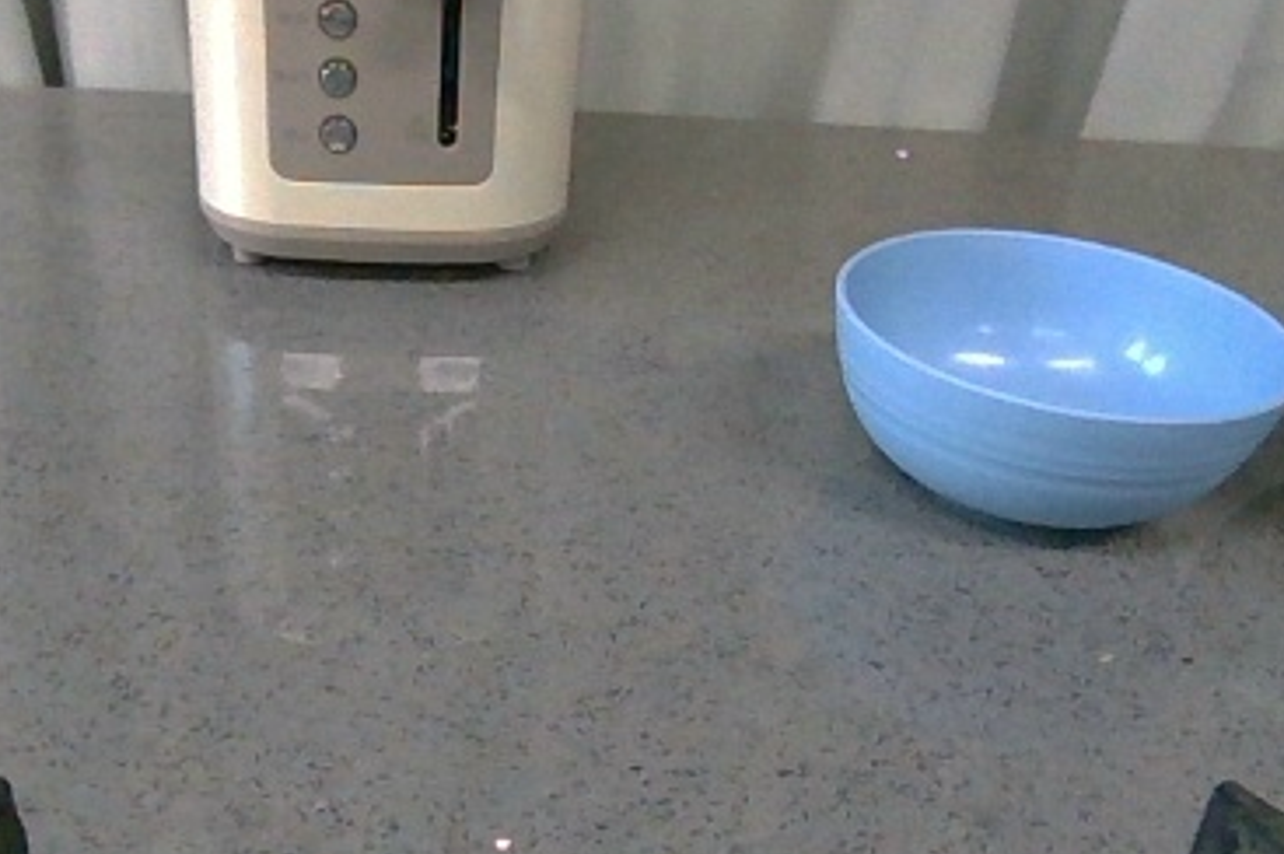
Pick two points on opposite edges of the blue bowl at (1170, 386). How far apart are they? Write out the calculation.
True span ~ 11.6 cm
Edge pixels: (841, 351), (1278, 413)
Span in the image = sqrt((1278 - 841)**2 + (413 - 351)**2) = 441 px
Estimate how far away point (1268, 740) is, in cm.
34.3
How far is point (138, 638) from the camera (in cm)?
35.9
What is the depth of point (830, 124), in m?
0.783
